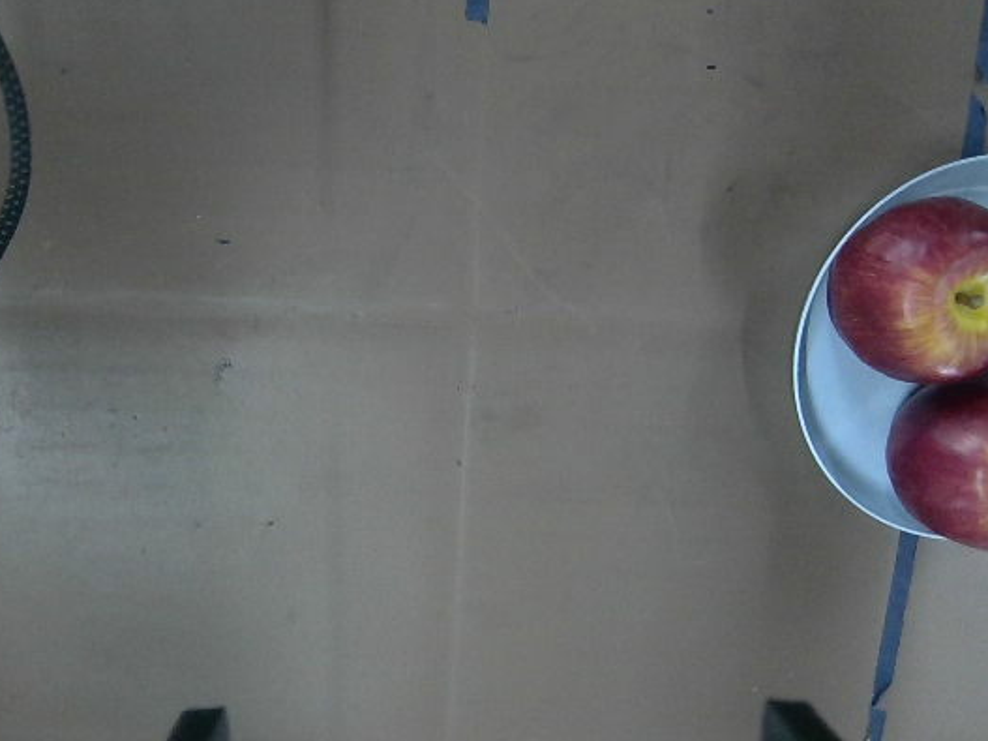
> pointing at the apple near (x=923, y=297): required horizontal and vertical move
right 7.4 inches / up 3.3 inches
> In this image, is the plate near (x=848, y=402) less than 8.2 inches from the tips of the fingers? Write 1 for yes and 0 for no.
0
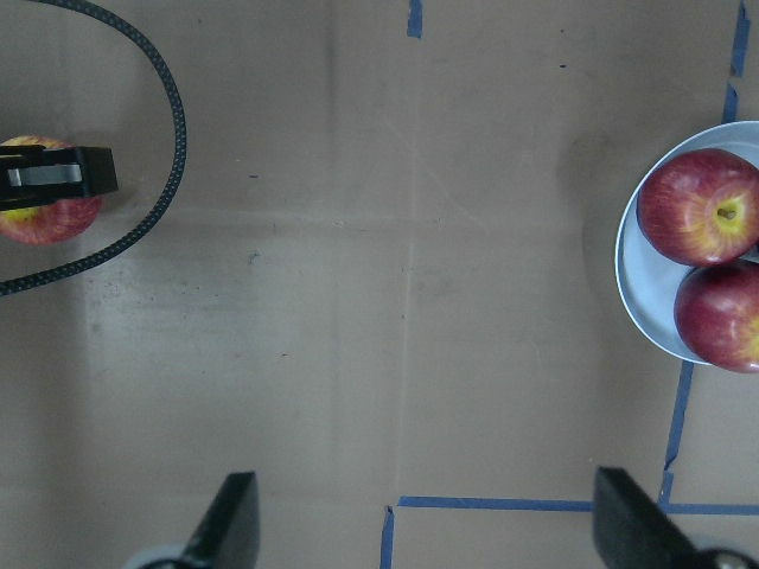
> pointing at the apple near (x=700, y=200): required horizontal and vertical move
right 7.5 inches / up 3.6 inches
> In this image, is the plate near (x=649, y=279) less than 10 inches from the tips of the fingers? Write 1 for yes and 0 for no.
0
